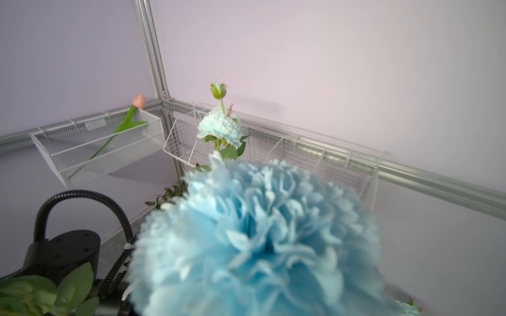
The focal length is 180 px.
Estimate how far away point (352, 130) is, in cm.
40.4
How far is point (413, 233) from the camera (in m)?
0.411
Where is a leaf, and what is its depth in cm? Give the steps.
Pixel: (74, 287)
Opposite edges: (64, 278), (87, 294)
Apparent size = √((87 − 64)² + (294 − 278)²) = 28 px
True size ≈ 3.2 cm
Depth = focal length × true size / apparent size = 180 × 3.2 / 28 = 20.6 cm
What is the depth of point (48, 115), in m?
0.482
